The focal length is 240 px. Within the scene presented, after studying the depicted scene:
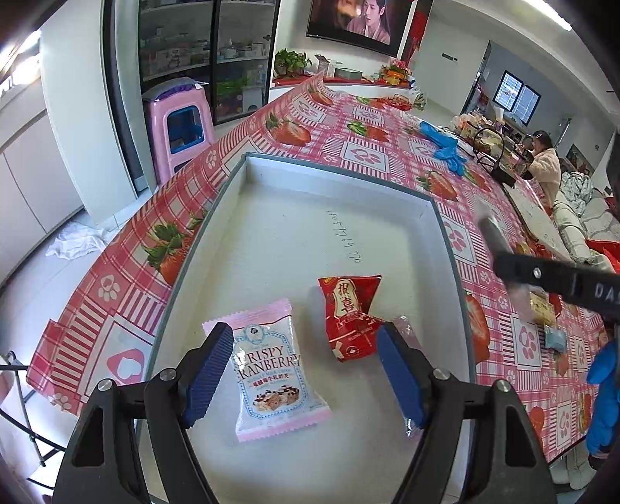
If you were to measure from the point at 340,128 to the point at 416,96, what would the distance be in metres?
3.48

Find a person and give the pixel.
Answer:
[543, 166]

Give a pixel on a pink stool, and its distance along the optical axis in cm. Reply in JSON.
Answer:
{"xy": [178, 124], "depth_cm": 96.5}

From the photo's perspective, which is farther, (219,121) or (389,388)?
(219,121)

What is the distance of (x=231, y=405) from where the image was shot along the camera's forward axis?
12.5 centimetres

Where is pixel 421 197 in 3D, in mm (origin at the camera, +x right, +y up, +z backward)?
(127, 74, -230)

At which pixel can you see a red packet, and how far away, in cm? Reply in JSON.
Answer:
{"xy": [350, 310], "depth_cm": 15.0}

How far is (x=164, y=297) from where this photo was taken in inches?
6.15

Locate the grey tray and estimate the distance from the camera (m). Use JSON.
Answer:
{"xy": [337, 170], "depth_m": 0.228}

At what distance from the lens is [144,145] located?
78.3 centimetres

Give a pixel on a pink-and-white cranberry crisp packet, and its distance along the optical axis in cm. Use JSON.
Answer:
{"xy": [271, 380], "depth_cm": 12.1}

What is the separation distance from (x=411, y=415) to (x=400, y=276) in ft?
0.50

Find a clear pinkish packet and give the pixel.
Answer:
(407, 333)

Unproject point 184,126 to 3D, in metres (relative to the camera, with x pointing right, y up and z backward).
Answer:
(-0.646, 0.748, -1.008)

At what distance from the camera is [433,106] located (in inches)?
132.59

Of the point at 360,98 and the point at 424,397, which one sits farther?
the point at 360,98

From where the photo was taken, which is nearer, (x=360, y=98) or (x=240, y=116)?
(x=360, y=98)

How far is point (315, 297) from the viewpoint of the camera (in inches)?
6.98

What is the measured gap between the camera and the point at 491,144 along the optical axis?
0.98 meters

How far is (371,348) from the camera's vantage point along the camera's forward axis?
0.14 meters

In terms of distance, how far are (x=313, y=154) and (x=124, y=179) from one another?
1.03 metres

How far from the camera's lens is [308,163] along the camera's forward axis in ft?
0.73

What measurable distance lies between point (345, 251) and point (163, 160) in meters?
1.08
